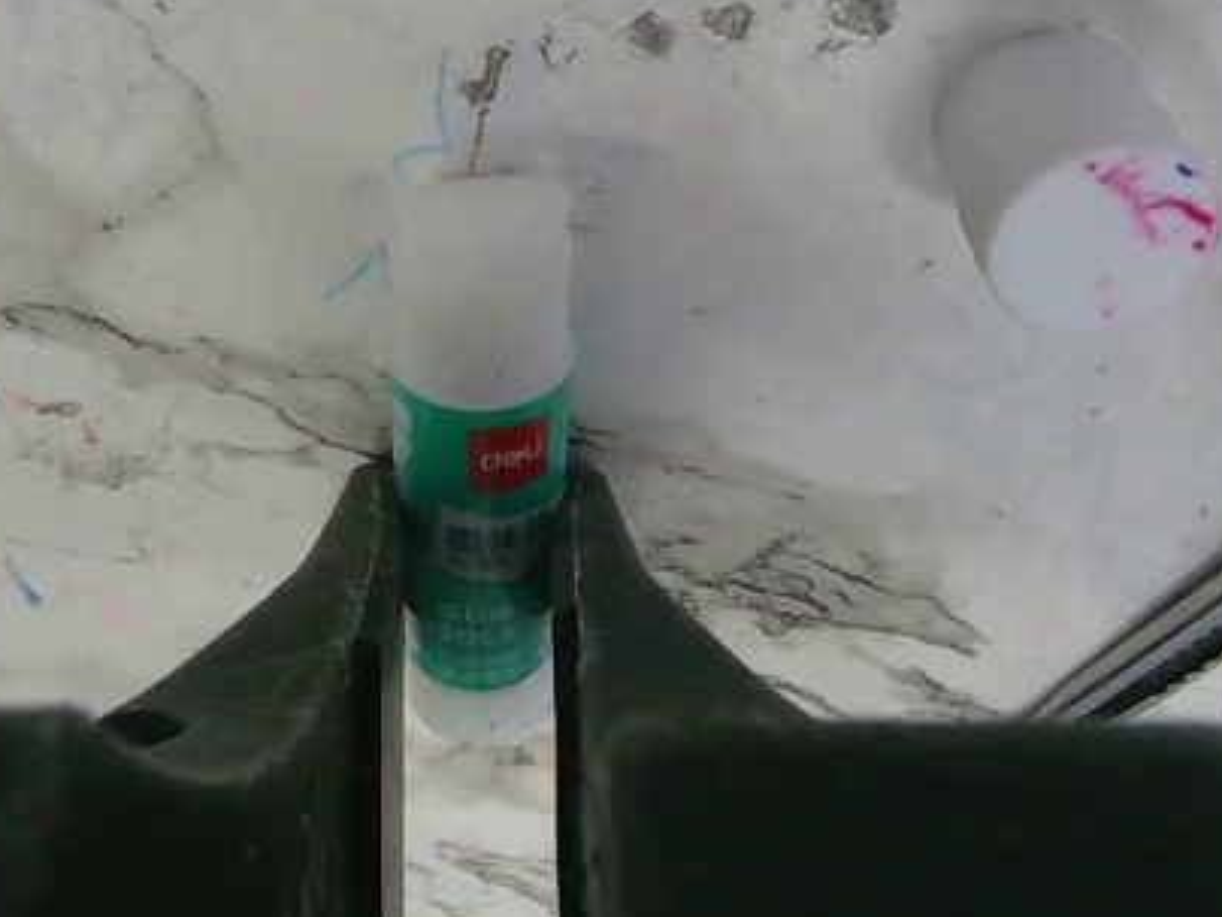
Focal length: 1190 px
How far away does the white cap located at (1093, 216) sit from the point where this was shot?
Answer: 9.9 centimetres
Tell me the actual length of the white cap located at (1093, 216).
Answer: 2.8 centimetres
